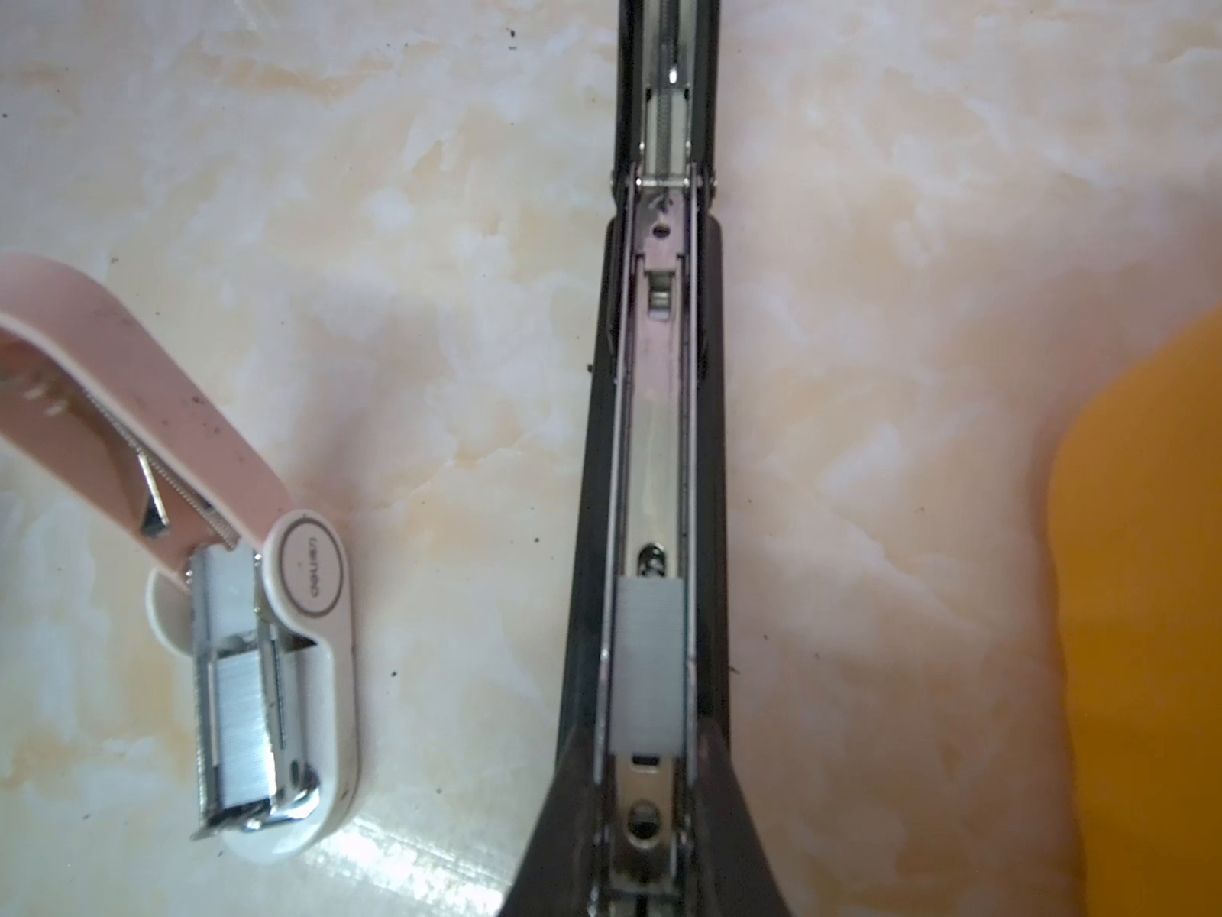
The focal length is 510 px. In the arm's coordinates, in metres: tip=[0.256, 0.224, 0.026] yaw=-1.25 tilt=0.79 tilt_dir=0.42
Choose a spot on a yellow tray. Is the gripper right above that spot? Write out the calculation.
Yellow tray: pixel (1217, 556)
Where the gripper would land: (631, 752)
Gap right in the image ≈ 0.081 m
Gap up in the image ≈ 0.028 m
Image right, in the arm's axes = (cos(yaw), sin(yaw)) = (cos(-1.25), sin(-1.25)) = (0.315, -0.949)
Image up, in the arm's axes = (-sin(yaw), cos(yaw)) = (0.949, 0.315)
Move = gap right * image right + gap up * image up = 0.081 * (0.315, -0.949) + 0.028 * (0.949, 0.315) = (0.052, -0.068) m
Target = tip + move = (0.256, 0.224) + (0.052, -0.068) = (0.308, 0.156) m
Length of the move = sqrt(0.052^2 + (-0.068)^2) = 0.086 m
Lined up (within 0.02 m)? 0.086 >= 0.02, so no
